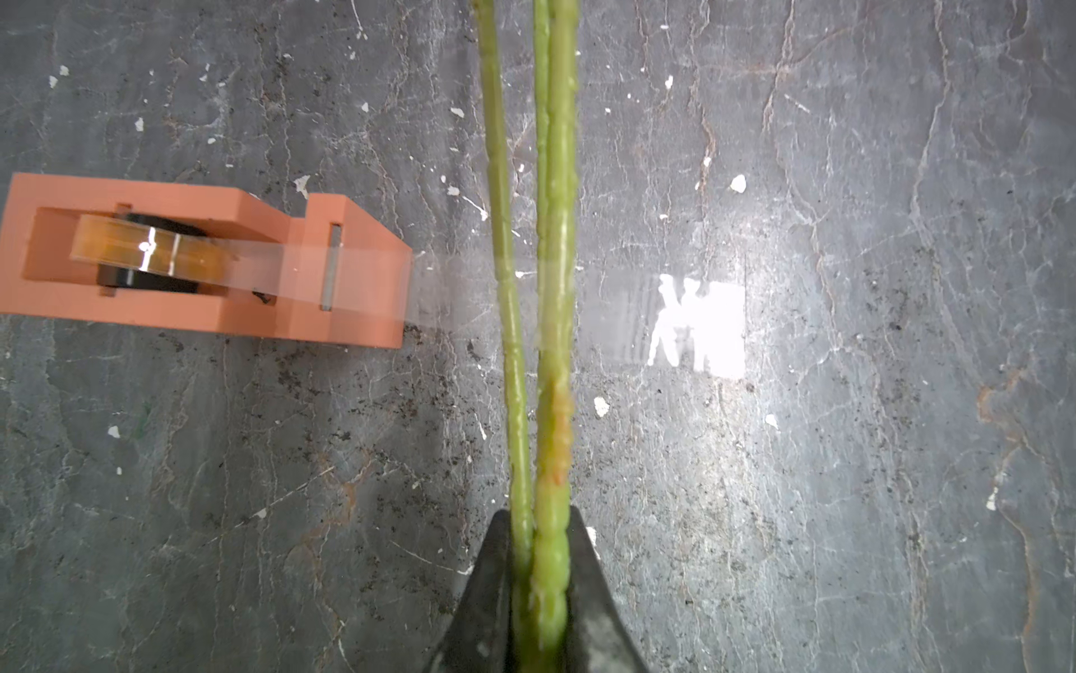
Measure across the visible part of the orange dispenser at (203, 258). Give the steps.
True size: about 4.3 cm
Edge pixels: (198, 330), (210, 186)
Size in pixels = sqrt((210 - 198)^2 + (330 - 186)^2) = 144 px
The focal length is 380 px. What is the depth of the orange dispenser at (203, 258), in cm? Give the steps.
Distance from the camera = focal length * true size / size in pixels = 380 * 4.3 / 144 = 11.3 cm
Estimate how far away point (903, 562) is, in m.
0.152
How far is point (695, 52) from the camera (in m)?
0.177
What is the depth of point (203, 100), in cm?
18.5
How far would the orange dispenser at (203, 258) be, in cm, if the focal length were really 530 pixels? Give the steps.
Distance from the camera = focal length * true size / size in pixels = 530 * 4.3 / 144 = 15.8 cm
